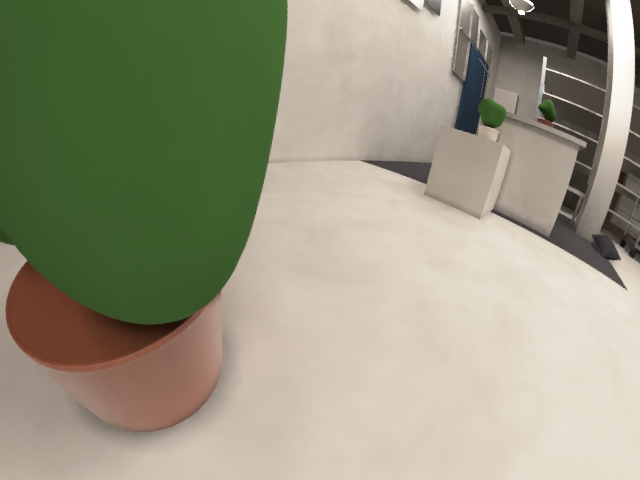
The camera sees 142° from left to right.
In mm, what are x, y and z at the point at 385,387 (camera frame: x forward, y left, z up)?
(422, -123, -277)

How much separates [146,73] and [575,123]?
702.8cm

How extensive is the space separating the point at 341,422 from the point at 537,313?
30.93 inches

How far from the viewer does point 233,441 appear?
293 mm

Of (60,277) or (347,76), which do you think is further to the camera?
(347,76)

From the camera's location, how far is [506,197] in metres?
1.719

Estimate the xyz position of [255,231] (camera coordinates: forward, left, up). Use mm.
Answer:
(894, 227, 30)

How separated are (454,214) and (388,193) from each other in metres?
0.446

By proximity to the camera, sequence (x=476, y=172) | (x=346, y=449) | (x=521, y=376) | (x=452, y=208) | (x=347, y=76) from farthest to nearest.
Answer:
(x=347, y=76) → (x=452, y=208) → (x=476, y=172) → (x=521, y=376) → (x=346, y=449)

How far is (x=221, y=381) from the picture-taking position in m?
0.385

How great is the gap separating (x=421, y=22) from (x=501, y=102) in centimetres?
194.0

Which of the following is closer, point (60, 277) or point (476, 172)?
point (60, 277)

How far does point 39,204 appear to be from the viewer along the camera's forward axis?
76 millimetres

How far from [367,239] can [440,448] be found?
750mm

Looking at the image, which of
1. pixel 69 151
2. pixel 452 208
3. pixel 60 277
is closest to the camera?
pixel 69 151

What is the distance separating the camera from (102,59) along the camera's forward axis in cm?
6.5

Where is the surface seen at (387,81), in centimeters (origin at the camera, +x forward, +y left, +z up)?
(232.1, -71.3, 167.4)

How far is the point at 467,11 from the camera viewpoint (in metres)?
2.621

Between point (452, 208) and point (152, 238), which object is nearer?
point (152, 238)

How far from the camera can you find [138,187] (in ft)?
0.350

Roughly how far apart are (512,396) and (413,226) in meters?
0.876

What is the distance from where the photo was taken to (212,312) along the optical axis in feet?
0.991

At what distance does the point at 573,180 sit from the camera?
4035mm
